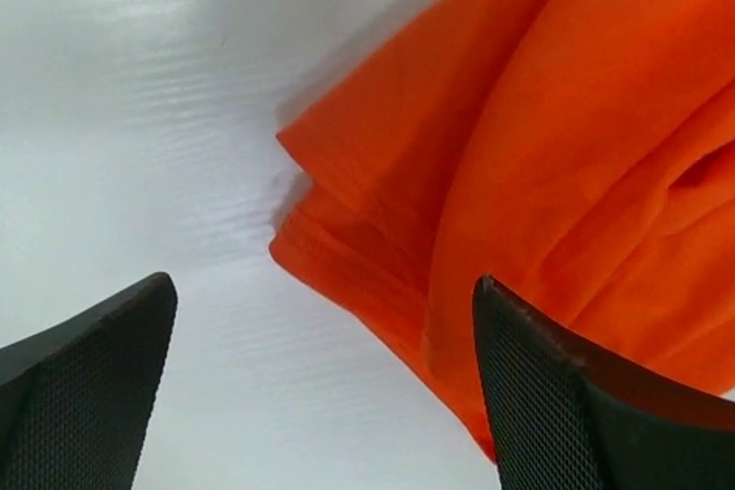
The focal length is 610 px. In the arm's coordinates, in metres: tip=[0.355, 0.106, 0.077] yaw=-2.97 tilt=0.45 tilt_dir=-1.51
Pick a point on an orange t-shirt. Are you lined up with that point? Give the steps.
Orange t-shirt: pixel (601, 128)
Where the gripper would land: (318, 188)
Gap right in the picture ≈ 0.087 m
Gap up in the picture ≈ 0.023 m
Picture right, in the arm's axes = (cos(yaw), sin(yaw)) = (cos(-2.97), sin(-2.97)) = (-0.985, -0.171)
Picture up, in the arm's axes = (-sin(yaw), cos(yaw)) = (0.171, -0.985)
Move = gap right × picture right + gap up × picture up = 0.087 × (-0.985, -0.171) + 0.023 × (0.171, -0.985) = (-0.082, -0.038) m
Goal = tip + move = (0.355, 0.106) + (-0.082, -0.038) = (0.273, 0.068) m
Distance to move = √((-0.082)² + (-0.038)²) = 0.090 m
Lined up (within 0.02 m)? 0.090 ≥ 0.02, so no
